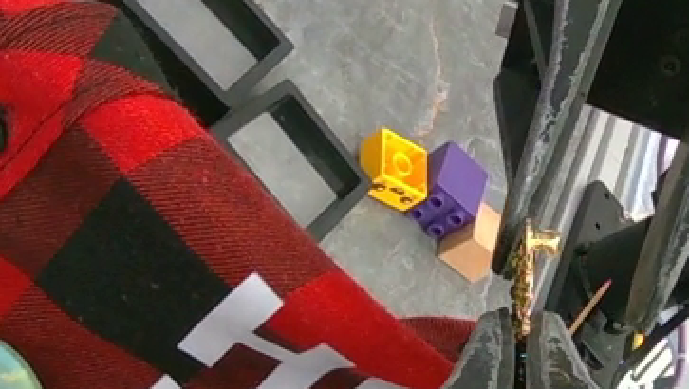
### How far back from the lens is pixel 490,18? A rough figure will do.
~25 inches

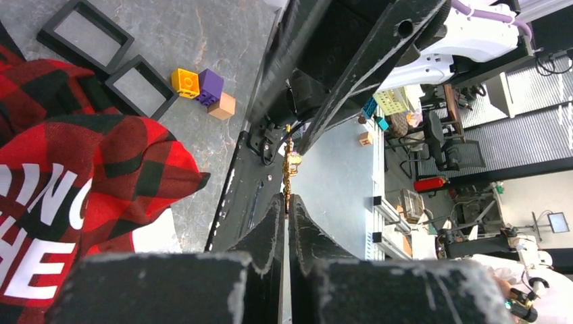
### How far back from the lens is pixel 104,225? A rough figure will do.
~10 inches

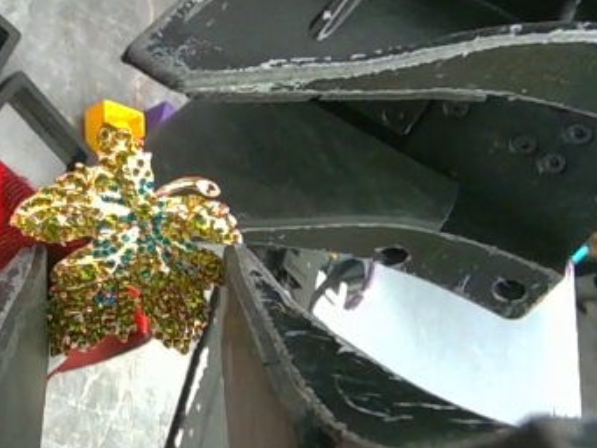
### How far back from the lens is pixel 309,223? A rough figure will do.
~7 inches

